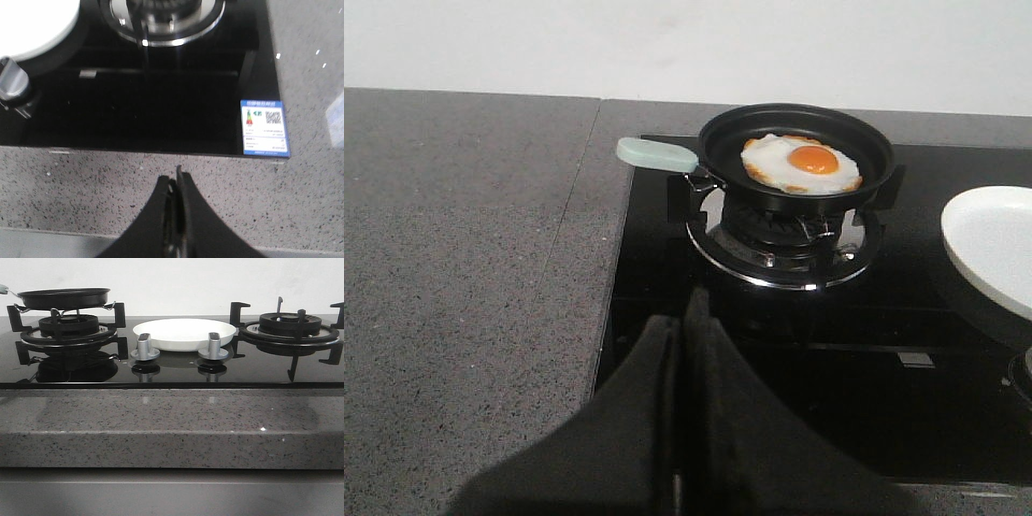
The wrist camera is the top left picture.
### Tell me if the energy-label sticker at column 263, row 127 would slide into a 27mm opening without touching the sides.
no

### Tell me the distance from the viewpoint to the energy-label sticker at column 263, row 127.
11.5in

